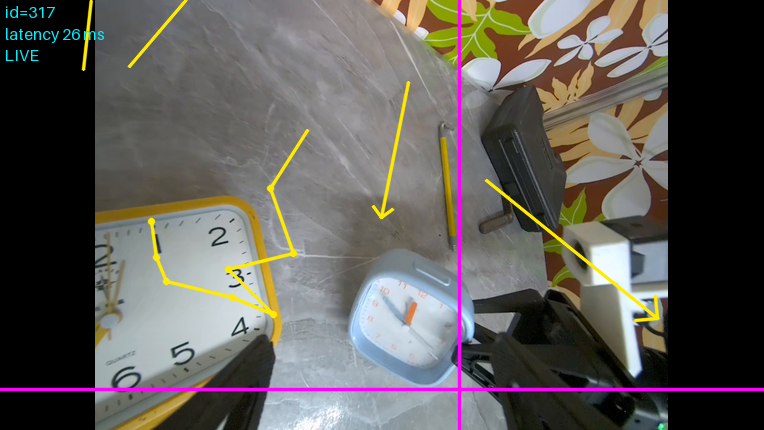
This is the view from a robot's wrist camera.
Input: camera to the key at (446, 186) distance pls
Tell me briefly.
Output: 359 mm.
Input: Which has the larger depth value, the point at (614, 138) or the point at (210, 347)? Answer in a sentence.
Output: I'd go with the point at (614, 138).
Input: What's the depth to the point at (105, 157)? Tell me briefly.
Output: Close to 145 mm.
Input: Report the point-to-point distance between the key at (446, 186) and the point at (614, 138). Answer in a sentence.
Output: They're about 511 mm apart.
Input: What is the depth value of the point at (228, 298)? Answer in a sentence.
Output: That's 151 mm.
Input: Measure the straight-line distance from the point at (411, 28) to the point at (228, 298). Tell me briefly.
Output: Somewhere around 435 mm.
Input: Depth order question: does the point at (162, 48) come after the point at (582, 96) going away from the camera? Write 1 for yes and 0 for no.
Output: 0
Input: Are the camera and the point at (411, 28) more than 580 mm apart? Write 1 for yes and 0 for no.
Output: 0
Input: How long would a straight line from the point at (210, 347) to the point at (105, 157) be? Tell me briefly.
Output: roughly 124 mm
